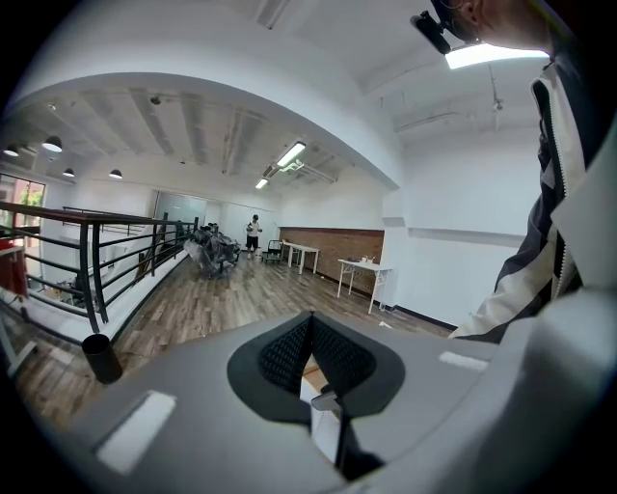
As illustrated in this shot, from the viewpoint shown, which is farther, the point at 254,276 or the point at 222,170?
the point at 222,170

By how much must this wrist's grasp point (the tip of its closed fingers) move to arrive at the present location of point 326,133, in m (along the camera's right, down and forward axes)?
(0.148, -1.172, 1.165)

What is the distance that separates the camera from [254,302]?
2.02 metres

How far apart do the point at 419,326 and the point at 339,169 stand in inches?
159.56

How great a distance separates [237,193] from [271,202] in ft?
4.71

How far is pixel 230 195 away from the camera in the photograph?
529.1 centimetres

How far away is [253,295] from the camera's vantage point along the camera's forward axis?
2.23 m

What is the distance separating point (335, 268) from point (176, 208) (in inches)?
257.02

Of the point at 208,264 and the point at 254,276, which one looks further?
the point at 254,276

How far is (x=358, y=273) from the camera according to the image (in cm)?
313.9

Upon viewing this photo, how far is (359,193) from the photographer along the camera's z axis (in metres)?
3.25

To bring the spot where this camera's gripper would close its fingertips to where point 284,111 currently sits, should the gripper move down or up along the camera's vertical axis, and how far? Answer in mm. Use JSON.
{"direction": "up", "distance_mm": 1228}

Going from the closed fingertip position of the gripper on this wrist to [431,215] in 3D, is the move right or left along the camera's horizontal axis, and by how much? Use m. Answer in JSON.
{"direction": "right", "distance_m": 1.872}

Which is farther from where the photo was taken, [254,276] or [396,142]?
[254,276]

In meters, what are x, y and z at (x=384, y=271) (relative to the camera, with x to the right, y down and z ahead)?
(1.289, 0.502, 2.384)

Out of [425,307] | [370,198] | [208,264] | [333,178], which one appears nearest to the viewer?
[425,307]

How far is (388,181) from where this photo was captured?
205.3 centimetres

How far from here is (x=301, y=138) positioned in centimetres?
287.2

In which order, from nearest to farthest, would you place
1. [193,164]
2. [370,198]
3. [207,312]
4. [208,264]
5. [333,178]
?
[207,312] < [208,264] < [370,198] < [333,178] < [193,164]

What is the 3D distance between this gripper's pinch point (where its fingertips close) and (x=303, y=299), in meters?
2.52

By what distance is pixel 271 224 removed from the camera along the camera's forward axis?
5.98 meters

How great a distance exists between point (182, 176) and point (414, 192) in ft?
23.98

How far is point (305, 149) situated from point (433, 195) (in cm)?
288.4

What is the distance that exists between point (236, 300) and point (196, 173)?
562.2cm

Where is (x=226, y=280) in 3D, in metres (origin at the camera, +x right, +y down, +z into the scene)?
(-1.690, 0.739, 2.611)

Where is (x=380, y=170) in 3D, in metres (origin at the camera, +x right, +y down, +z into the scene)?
(0.957, -1.009, 1.780)

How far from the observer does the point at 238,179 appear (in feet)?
17.50
